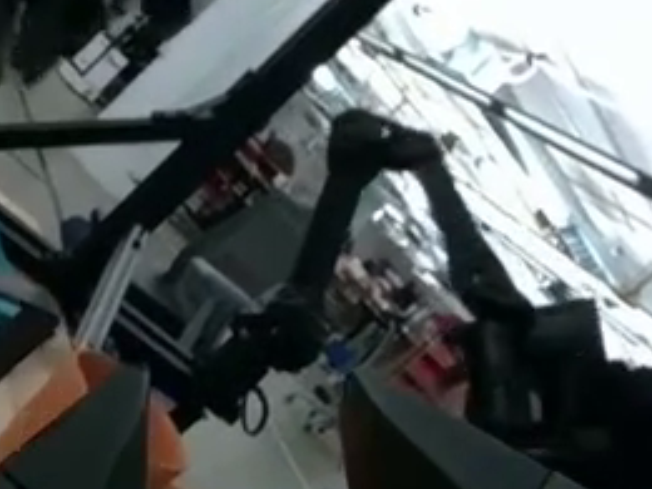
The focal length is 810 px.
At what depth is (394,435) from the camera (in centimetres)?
8.8

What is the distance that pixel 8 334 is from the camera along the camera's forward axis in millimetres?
187

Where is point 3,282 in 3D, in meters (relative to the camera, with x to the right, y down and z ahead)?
(-0.072, 0.008, 0.174)

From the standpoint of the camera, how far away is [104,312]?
0.766m

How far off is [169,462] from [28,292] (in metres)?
0.272

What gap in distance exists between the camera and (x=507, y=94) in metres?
4.869

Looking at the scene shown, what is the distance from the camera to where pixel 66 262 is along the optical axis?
2.615 feet

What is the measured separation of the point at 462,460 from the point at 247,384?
3.004 feet

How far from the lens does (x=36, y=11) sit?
463 millimetres

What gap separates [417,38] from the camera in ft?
16.538

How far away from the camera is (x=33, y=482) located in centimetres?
6.7

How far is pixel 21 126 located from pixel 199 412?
39.5 centimetres

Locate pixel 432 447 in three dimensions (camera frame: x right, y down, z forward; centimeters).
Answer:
(1.0, 2.0, 8.3)

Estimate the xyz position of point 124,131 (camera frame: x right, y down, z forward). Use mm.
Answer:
(-198, -111, 778)

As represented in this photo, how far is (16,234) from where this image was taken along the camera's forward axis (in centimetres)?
78.5
